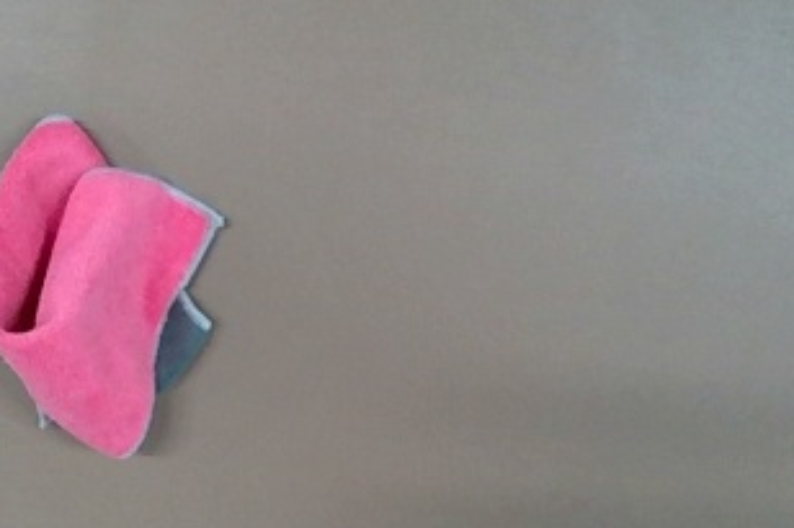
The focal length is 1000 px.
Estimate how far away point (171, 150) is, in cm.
56.4
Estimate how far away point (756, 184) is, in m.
0.565
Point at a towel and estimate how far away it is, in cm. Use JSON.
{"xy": [91, 251], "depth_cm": 52.2}
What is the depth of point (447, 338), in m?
0.577
